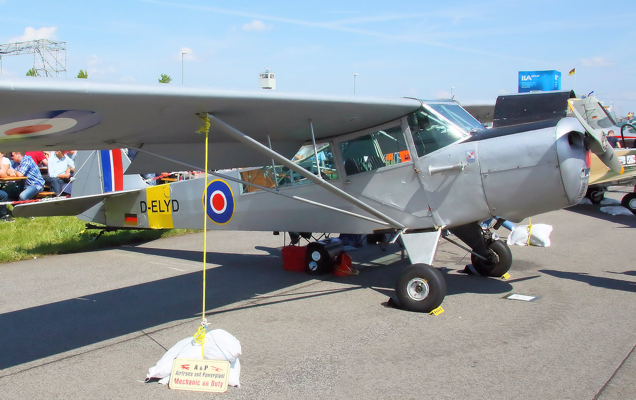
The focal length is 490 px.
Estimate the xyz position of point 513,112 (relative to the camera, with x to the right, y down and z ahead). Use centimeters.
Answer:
(219, -98, 552)

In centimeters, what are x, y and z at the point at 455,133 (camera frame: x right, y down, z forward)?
(157, -76, 559)

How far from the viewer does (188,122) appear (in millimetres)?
4609

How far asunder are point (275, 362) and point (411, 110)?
10.6 feet

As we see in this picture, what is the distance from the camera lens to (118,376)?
3795mm

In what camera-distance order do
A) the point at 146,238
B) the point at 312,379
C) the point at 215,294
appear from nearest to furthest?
the point at 312,379
the point at 215,294
the point at 146,238

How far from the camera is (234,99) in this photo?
4.21 metres

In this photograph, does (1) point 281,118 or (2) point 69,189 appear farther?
(2) point 69,189

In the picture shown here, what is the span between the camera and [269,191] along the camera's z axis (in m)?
5.59

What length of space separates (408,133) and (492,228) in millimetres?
1737

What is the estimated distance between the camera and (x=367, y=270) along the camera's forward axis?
7.44m

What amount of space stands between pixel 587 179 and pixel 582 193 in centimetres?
21

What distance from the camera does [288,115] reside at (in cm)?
510

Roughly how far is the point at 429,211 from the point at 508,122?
1.32 meters

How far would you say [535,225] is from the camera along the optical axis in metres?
9.26

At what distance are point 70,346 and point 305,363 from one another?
2200 mm

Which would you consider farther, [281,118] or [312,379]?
[281,118]

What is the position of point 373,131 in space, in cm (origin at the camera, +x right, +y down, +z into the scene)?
(69, -85, 610)

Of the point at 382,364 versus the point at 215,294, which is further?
the point at 215,294

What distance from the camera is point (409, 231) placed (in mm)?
6059

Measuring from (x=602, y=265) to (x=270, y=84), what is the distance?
15139 mm

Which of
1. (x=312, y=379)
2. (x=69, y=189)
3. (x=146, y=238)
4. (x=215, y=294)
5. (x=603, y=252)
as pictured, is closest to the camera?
(x=312, y=379)

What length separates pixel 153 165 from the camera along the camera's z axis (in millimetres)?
6102
